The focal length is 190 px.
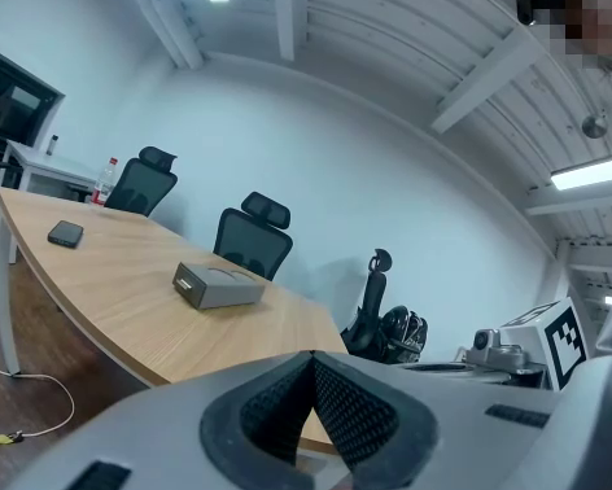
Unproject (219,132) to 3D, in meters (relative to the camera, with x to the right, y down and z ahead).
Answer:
(-0.879, -1.160, 1.784)

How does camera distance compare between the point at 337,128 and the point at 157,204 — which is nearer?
the point at 157,204

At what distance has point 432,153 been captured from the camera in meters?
1.86

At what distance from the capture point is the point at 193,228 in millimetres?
1762

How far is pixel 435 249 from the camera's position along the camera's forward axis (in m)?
1.86

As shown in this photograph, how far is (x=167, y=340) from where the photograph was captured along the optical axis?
25.4 cm

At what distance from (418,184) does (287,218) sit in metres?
1.46

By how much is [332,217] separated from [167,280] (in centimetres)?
154.8

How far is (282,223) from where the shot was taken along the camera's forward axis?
138.7cm

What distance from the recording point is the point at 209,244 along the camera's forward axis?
1769 millimetres

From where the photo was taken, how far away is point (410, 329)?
4.248ft

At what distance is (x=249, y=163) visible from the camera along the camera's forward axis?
1.79m

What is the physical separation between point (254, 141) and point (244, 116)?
0.34 m

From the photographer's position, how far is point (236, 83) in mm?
1798

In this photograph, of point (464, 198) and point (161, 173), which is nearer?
point (161, 173)

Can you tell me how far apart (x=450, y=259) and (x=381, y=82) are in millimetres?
2083

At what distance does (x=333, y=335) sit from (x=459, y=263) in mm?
2057

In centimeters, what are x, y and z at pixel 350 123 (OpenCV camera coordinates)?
(45.4, -125.5, 182.9)

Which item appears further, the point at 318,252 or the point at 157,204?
the point at 318,252

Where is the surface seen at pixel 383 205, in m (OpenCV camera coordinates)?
(0.758, -0.397, 1.842)

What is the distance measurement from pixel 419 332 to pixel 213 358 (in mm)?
1530
